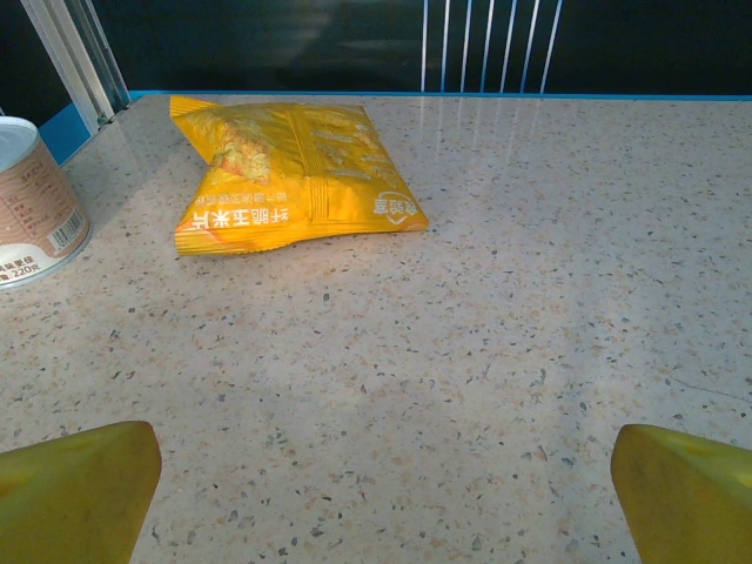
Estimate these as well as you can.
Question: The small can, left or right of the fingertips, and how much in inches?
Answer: 7.2 inches to the left

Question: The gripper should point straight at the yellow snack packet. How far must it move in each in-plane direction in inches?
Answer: 1.8 inches to the left / 0.6 inches up

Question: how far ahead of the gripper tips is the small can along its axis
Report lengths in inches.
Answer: 6.1 inches

